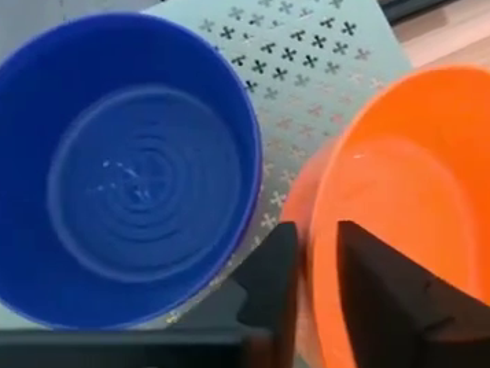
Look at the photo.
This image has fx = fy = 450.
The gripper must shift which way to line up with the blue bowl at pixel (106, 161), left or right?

left

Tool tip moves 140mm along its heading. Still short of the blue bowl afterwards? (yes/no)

no

